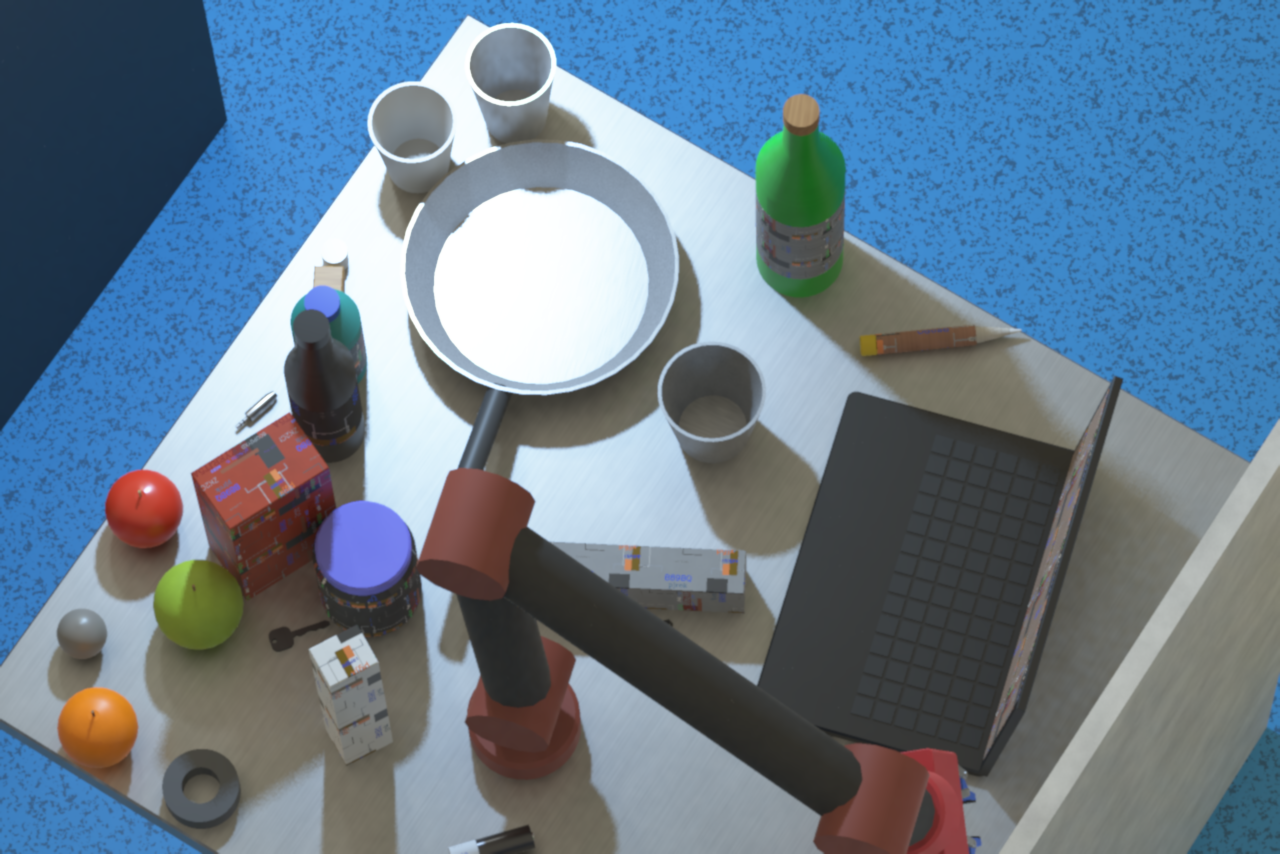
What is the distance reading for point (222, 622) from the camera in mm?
4957

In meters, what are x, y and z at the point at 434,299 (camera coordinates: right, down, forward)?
(-0.178, -0.111, 5.116)

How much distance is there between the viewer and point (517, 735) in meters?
4.87

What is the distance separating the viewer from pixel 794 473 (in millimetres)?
5054

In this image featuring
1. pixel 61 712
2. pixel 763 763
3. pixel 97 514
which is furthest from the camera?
pixel 97 514

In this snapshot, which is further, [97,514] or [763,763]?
[97,514]

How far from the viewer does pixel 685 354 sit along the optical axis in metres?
5.01

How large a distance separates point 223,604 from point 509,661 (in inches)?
12.71

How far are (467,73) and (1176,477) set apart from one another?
70.1 centimetres

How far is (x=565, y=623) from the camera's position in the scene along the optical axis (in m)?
4.56

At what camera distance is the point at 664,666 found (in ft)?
14.99

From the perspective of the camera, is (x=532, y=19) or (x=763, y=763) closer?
(x=763, y=763)

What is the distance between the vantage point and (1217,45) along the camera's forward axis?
19.291 feet

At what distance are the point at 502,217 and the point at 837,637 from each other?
48.8 centimetres

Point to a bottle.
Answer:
[800, 204]

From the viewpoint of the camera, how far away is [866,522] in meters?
5.02

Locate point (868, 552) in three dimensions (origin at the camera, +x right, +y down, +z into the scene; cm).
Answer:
(19.4, 10.7, 501.3)

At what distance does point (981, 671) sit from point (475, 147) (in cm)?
65.8

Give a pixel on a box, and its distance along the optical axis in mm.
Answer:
(265, 504), 4870 mm
